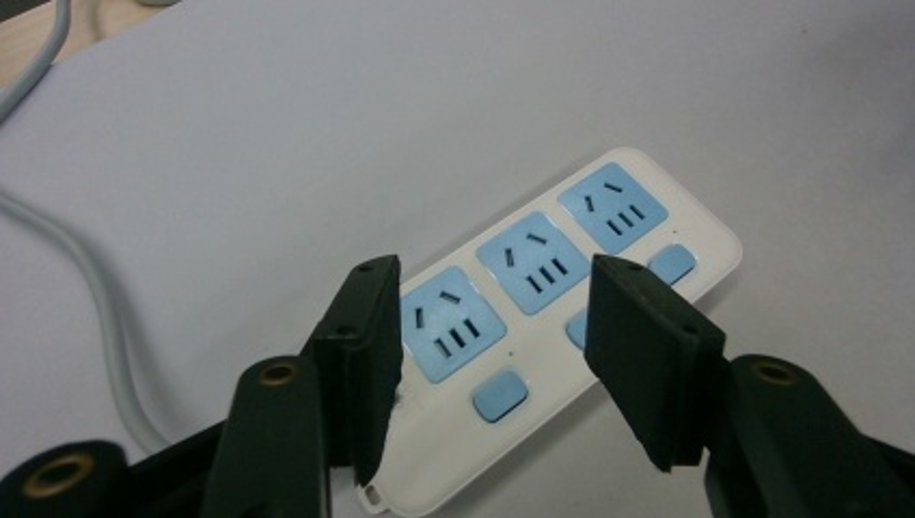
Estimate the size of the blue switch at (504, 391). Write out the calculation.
Actual span ≈ 1.9 cm
Edge pixels: (477, 412), (520, 379)
Span in pixels = √((520 − 477)² + (412 − 379)²) = 54 px
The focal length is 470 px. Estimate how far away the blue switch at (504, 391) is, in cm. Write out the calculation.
Depth = focal length × actual span ÷ span in pixels = 470 × 1.9 ÷ 54 = 16.5 cm
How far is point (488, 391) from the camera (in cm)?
16.1
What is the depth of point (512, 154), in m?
0.24
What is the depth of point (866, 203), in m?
0.23
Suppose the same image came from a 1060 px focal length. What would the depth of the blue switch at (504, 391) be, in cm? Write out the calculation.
Depth = focal length × actual span ÷ span in pixels = 1060 × 1.9 ÷ 54 = 37.3 cm
